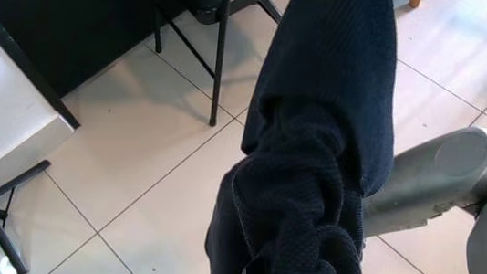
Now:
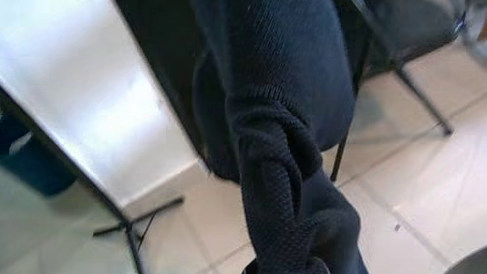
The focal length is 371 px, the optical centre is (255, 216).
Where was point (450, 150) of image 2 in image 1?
hidden
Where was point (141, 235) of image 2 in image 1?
[3, 211]
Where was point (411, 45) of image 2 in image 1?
out of view
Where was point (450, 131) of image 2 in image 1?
hidden
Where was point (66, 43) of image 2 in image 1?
out of view
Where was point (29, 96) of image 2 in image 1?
out of view
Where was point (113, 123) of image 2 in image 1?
out of view
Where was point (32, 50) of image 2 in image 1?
out of view
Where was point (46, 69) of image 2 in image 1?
out of view
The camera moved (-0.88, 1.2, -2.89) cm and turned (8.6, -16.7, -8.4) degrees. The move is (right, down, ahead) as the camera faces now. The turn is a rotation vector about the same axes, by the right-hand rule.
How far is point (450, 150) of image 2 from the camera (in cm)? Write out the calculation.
Match in image 1: hidden, so can't triangulate
Depth by eye ≈ 120.1 cm
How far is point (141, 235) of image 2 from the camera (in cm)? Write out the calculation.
Match in image 1: (3, 211)
Lens distortion: small
Corrected for the turn = (3, 211) rotated by (-8.6, 16.7, 8.4) degrees = (137, 239)
Disparity in x = 137 − 141 = -4 px, too small to triangulate
Depth by eye ≈ 121.6 cm
